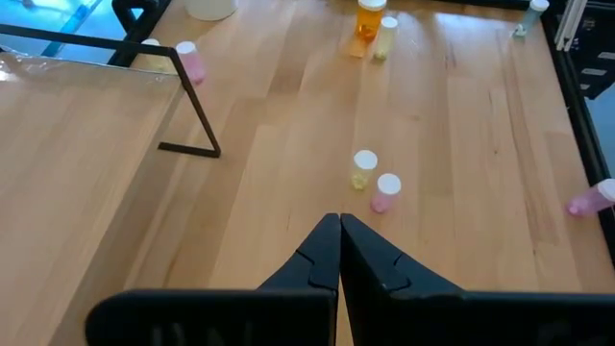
### When the gripper slides sideways to push the pink bottle at <597, 200>, which side of the gripper leads, right or left, from the camera's view?
1: left
2: right
2: right

### Suppose the pink bottle at <597, 200> and the white cap at <389, 183> swapped spots. In the image, which side of the white cap at <389, 183> would the pink bottle at <597, 200> then be on: right or left?
1: left
2: right
1: left

